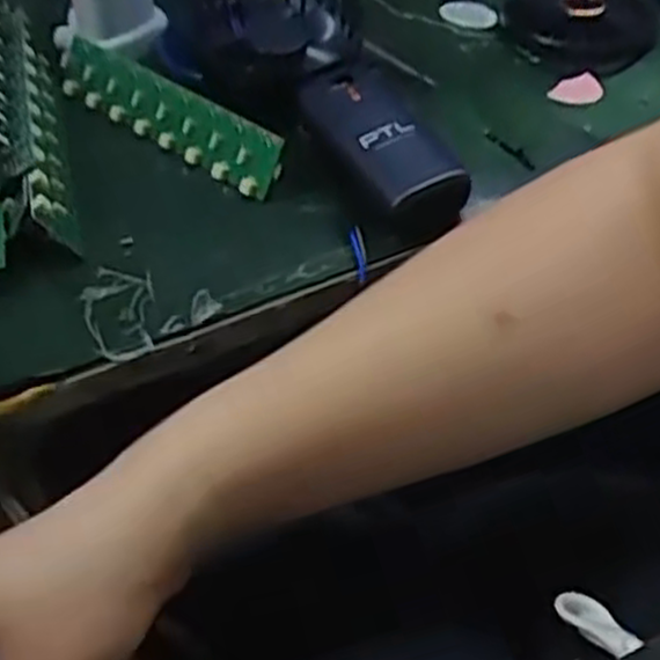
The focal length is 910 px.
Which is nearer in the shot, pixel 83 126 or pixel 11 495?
pixel 11 495

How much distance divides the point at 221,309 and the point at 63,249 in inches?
3.00

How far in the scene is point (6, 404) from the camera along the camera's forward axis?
0.350 meters

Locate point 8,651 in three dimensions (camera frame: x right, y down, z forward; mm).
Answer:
(-102, 102, 283)

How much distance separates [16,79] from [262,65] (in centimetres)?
11.9

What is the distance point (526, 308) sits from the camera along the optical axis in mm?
326

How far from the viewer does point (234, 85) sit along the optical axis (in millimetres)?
449

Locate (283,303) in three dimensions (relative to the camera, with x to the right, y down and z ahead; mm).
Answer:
(-20, -11, 391)

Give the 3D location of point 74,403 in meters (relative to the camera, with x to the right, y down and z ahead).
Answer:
(-0.103, 0.030, 0.367)

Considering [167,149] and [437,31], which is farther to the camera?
[437,31]

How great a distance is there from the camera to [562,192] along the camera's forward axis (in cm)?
34.2

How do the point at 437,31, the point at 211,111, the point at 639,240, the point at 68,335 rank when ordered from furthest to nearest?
the point at 437,31 > the point at 211,111 > the point at 68,335 > the point at 639,240

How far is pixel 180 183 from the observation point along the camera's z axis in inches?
17.44

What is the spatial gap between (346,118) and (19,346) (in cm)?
17.7

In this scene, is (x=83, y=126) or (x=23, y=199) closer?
(x=23, y=199)

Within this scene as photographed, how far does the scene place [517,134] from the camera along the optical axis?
468 mm

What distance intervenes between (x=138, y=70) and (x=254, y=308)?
0.163 metres

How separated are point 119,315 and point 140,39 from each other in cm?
21.5

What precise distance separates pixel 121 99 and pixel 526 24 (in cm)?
23.9

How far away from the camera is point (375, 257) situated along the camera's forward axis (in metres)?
0.411

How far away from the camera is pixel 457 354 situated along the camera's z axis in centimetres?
33.1

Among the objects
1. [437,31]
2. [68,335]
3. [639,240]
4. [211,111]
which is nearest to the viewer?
[639,240]

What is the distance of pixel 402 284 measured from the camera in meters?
0.352
